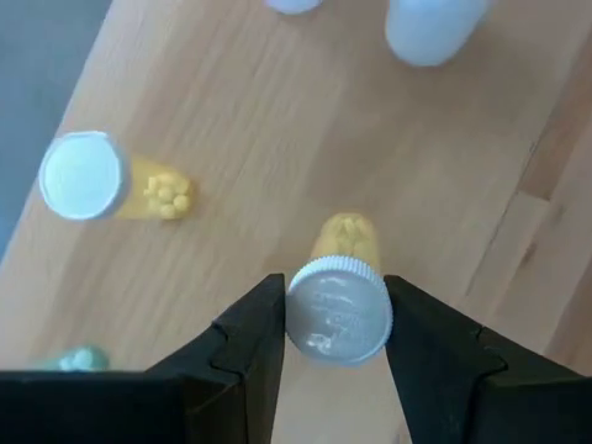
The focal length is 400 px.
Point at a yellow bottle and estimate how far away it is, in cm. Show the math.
Pixel: (99, 183)
Edges: (115, 144), (115, 216)
Span in pixels = 216 - 144 = 72 px
Real span ≈ 2.2 cm
Depth = focal length * real span / span in pixels = 400 * 2.2 / 72 = 12.2 cm
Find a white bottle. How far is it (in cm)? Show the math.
Pixel: (431, 25)
Edges: (386, 33), (471, 33)
Span in pixels = 471 - 386 = 85 px
Real span ≈ 3.2 cm
Depth = focal length * real span / span in pixels = 400 * 3.2 / 85 = 15.1 cm
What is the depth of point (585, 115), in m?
0.294
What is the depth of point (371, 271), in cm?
9.3
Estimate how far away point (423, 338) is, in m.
0.076
